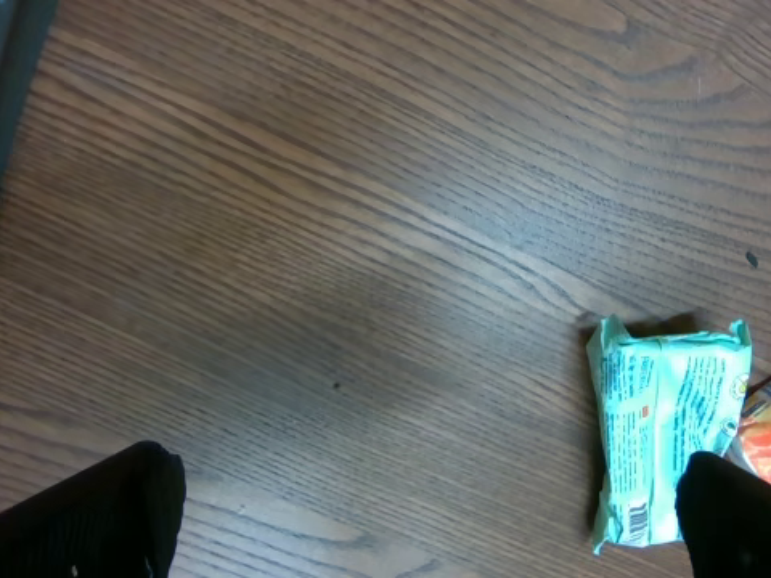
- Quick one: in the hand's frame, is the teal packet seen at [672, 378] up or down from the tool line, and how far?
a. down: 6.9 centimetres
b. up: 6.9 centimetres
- a
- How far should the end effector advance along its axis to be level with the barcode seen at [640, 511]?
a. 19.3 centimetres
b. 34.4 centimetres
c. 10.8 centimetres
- c
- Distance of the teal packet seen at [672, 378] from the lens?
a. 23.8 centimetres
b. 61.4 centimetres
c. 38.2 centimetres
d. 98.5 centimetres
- a
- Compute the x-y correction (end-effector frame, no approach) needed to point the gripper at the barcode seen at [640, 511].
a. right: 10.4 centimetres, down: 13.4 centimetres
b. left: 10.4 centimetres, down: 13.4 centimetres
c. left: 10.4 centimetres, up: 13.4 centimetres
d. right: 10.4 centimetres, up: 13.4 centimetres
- a
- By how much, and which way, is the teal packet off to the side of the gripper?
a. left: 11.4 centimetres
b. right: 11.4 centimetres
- b
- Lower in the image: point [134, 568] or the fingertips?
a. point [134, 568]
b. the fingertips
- a
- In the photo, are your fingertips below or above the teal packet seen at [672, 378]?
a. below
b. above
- a
